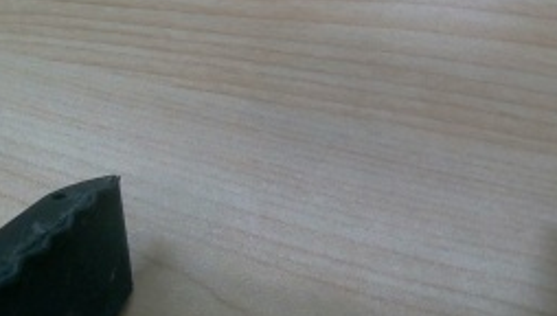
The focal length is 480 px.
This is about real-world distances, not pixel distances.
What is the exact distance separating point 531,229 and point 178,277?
7.6cm

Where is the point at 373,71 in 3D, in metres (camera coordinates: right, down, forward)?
(0.024, -0.022, 0.118)

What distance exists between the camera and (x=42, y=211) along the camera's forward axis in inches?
2.86

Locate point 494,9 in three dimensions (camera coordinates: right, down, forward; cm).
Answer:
(5.9, -4.0, 12.5)

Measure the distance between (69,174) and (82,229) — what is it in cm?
4.4

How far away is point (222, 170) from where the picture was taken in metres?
0.110

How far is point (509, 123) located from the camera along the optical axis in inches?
4.29

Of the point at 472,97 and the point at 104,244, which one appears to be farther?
the point at 472,97

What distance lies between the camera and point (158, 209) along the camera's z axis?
0.353ft

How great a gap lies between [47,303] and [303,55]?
0.081m

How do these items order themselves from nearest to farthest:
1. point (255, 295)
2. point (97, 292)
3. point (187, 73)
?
point (97, 292)
point (255, 295)
point (187, 73)

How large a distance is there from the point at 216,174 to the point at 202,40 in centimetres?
3.8

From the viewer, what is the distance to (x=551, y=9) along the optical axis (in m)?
0.123

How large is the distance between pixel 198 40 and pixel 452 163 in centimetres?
7.1

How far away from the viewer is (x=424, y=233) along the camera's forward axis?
0.100m

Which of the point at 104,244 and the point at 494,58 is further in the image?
the point at 494,58

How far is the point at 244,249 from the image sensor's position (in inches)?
4.02

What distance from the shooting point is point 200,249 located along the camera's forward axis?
0.338 feet

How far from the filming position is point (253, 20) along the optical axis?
0.420 feet

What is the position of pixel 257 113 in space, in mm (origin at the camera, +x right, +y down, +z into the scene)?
(-5, -11, 115)

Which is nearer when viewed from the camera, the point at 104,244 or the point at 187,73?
the point at 104,244

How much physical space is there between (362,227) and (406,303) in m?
0.018

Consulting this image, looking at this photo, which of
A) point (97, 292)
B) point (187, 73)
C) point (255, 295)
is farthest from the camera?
point (187, 73)
